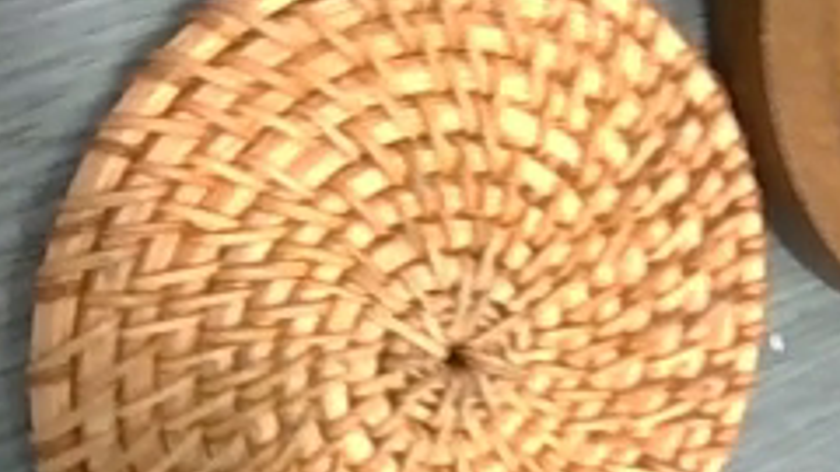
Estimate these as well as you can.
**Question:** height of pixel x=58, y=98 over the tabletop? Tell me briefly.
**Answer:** Its height is 0 mm.

